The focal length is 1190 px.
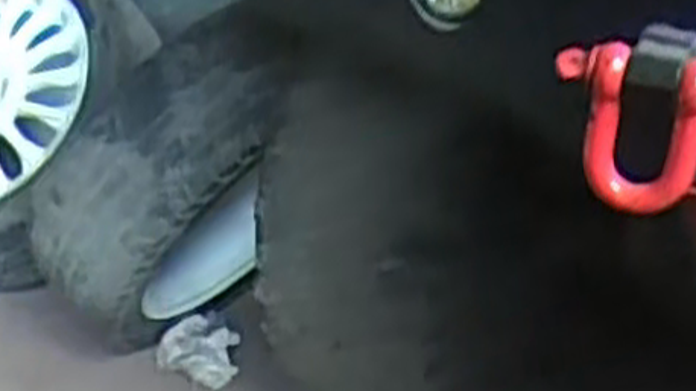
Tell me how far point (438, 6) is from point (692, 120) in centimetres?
23.0

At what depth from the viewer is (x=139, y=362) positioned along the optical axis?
5.714 feet

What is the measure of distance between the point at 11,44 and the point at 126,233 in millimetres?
874

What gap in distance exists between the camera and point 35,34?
2192mm

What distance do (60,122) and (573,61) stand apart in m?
1.509

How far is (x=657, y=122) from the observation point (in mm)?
746

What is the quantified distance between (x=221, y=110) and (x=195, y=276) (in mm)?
343

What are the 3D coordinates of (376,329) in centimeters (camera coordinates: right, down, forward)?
(3.3, 15.9, 142.2)

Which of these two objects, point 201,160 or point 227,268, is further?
point 227,268

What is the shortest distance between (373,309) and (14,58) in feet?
3.656

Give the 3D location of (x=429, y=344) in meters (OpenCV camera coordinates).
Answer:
(0.101, 0.187, 1.504)

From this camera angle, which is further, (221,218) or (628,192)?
(221,218)

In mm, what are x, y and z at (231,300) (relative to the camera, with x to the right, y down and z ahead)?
(-178, 160, 1816)

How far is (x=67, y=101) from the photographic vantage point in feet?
6.851

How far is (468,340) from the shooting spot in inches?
60.13

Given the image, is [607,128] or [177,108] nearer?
[607,128]

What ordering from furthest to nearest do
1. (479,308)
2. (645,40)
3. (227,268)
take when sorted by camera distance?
(227,268)
(479,308)
(645,40)

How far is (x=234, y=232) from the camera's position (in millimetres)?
1673

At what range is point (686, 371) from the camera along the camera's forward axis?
1.483 meters

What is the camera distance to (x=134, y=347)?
69.87 inches

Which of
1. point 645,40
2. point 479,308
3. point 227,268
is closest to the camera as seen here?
point 645,40

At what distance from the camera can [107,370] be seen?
1.739 metres

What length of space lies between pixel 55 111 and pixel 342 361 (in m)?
0.863
